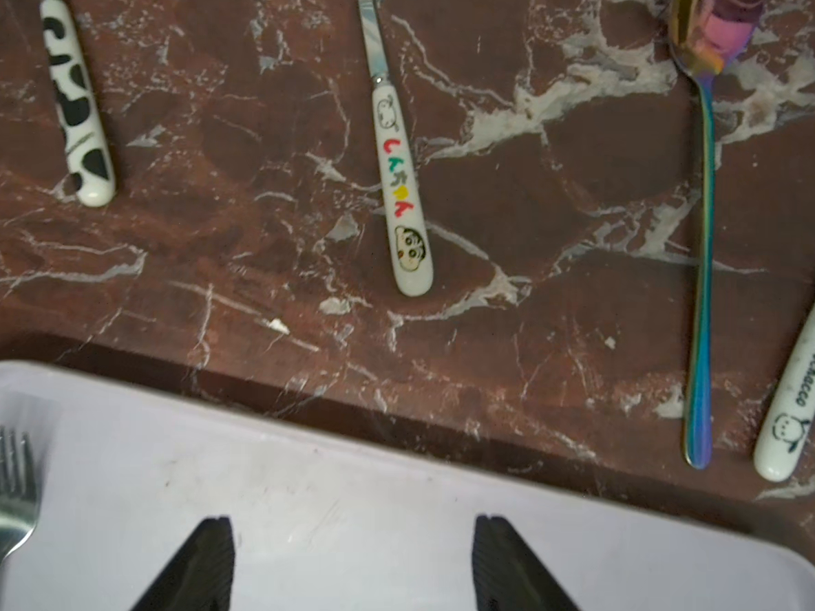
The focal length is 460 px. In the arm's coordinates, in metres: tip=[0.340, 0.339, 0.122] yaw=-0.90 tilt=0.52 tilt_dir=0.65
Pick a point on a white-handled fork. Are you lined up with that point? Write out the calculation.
White-handled fork: pixel (807, 377)
Going straight down, the gripper lands at: (351, 415)
Error right in the image: about 0.191 m
Error up in the image: about 0.017 m
Image right, in the arm's axes = (cos(yaw), sin(yaw)) = (cos(-0.90), sin(-0.90)) = (0.622, -0.783)
Image up, in the arm's axes = (-sin(yaw), cos(yaw)) = (0.783, 0.622)
Move = error right * image right + error up * image up = 0.191 * (0.622, -0.783) + 0.017 * (0.783, 0.622) = (0.132, -0.139) m
New position = tip + move = (0.340, 0.339) + (0.132, -0.139) = (0.472, 0.200) m
Distance to move = sqrt(0.132^2 + (-0.139)^2) = 0.192 m
Lined up (within 0.02 m)? 0.192 >= 0.02, so no
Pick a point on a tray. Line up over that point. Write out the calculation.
Tray: pixel (415, 477)
Going straight down, the gripper lands at: (351, 415)
Error right in the image: about 0.028 m
Error up in the image: about -0.025 m
Image right, in the arm's axes = (cos(yaw), sin(yaw)) = (cos(-0.90), sin(-0.90)) = (0.622, -0.783)
Image up, in the arm's axes = (-sin(yaw), cos(yaw)) = (0.783, 0.622)
Move = error right * image right + error up * image up = 0.028 * (0.622, -0.783) + (-0.025) * (0.783, 0.622) = (-0.002, -0.037) m
New position = tip + move = (0.340, 0.339) + (-0.002, -0.037) = (0.338, 0.302) m
Distance to move = sqrt((-0.002)^2 + (-0.037)^2) = 0.037 m
Already lined up (within 0.02 m)? 0.037 >= 0.02, so no
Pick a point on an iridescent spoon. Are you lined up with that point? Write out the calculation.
Iridescent spoon: pixel (718, 12)
Going straight down, the gripper lands at: (351, 415)
Error right in the image: about 0.147 m
Error up in the image: about 0.155 m
Image right, in the arm's axes = (cos(yaw), sin(yaw)) = (cos(-0.90), sin(-0.90)) = (0.622, -0.783)
Image up, in the arm's axes = (-sin(yaw), cos(yaw)) = (0.783, 0.622)
Move = error right * image right + error up * image up = 0.147 * (0.622, -0.783) + 0.155 * (0.783, 0.622) = (0.213, -0.019) m
New position = tip + move = (0.340, 0.339) + (0.213, -0.019) = (0.553, 0.320) m
Distance to move = sqrt(0.213^2 + (-0.019)^2) = 0.214 m
Lined up (within 0.02 m)? 0.214 >= 0.02, so no
